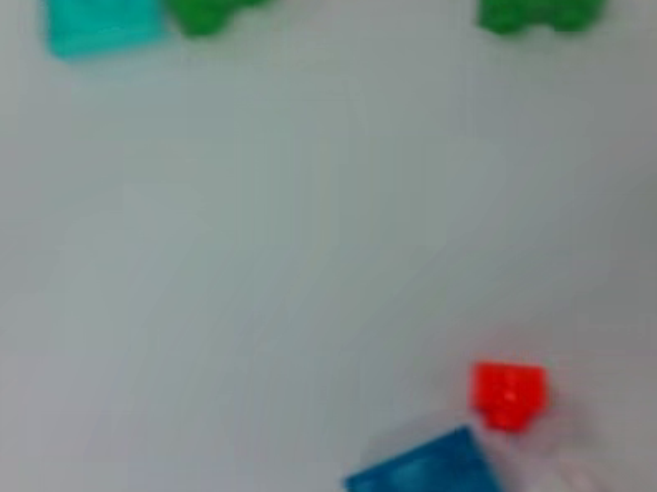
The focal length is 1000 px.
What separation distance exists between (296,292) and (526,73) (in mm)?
84

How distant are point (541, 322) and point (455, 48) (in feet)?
0.253

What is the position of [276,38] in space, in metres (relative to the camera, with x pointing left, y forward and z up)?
(0.015, 0.278, 0.058)

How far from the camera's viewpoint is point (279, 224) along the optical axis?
0.263 metres

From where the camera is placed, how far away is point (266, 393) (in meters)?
0.251

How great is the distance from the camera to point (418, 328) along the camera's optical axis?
252 millimetres

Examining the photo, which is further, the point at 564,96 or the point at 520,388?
the point at 564,96

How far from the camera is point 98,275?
0.864 feet

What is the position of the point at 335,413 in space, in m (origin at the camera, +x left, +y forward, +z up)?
(-0.002, 0.248, -0.041)

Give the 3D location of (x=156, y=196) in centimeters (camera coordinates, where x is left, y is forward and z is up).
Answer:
(4.6, 26.8, 1.3)

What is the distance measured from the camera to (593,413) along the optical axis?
0.244 m

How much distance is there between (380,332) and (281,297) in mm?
27

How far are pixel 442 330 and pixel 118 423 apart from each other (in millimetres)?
84

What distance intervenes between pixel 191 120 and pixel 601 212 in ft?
0.361

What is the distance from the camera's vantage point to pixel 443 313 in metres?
0.253

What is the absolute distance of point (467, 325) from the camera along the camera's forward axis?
0.252m

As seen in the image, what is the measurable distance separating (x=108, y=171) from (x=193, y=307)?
0.151 feet

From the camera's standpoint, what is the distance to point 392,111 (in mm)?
269

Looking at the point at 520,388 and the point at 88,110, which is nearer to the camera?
the point at 520,388

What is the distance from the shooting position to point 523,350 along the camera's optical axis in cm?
24.9

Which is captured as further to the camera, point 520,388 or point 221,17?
point 221,17
